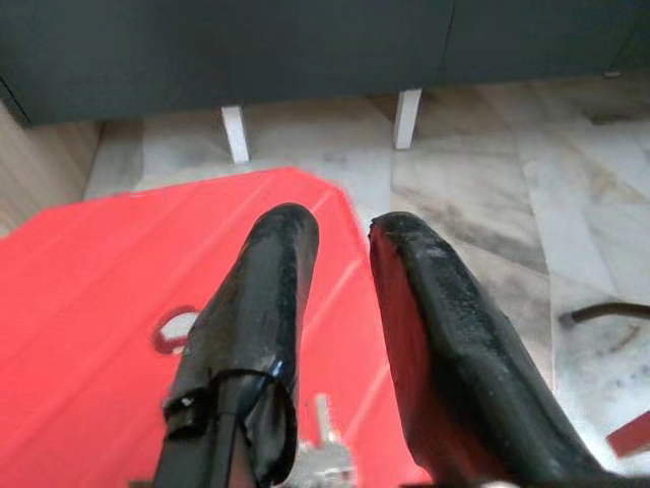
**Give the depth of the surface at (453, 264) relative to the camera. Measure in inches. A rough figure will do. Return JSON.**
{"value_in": 3}

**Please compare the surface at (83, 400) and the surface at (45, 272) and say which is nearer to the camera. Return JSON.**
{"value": "surface at (83, 400)"}

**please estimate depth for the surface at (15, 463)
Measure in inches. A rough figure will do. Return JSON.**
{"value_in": 8}

